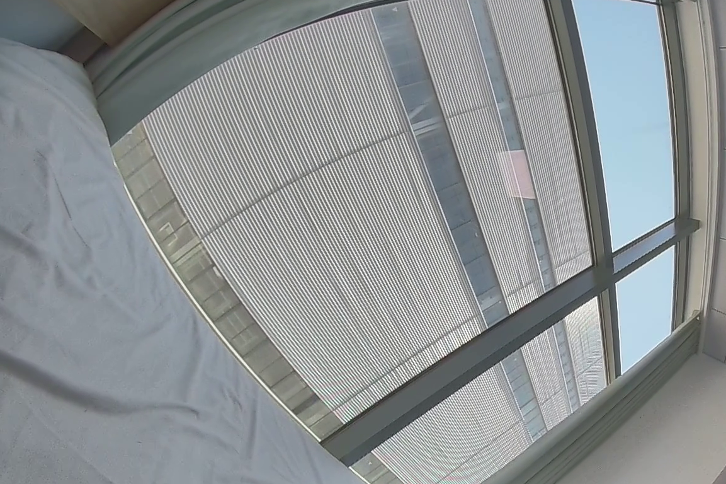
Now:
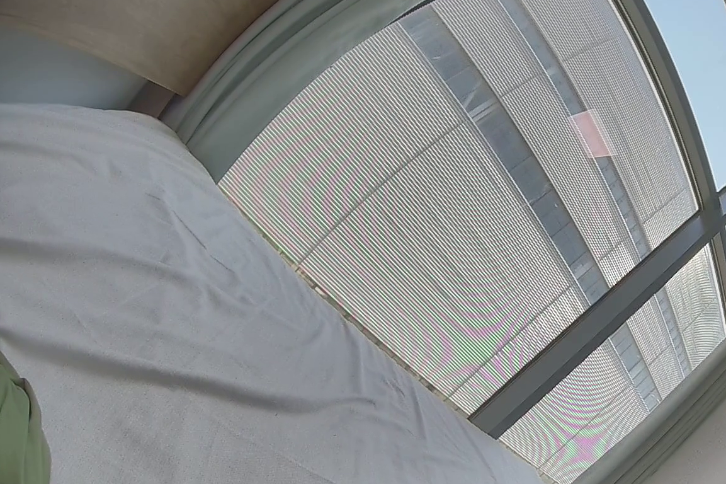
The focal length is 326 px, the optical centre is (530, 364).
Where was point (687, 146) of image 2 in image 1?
[591, 205]
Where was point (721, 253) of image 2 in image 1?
[608, 309]
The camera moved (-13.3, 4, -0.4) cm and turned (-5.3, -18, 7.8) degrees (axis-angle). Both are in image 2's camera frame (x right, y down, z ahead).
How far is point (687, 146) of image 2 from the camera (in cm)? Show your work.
In image 1: (591, 205)
Lens distortion: too large to triangulate
Estimated depth ~ 130.6 cm
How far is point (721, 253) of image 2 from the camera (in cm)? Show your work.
In image 1: (608, 309)
Lens distortion: too large to triangulate
Estimated depth ~ 165.2 cm
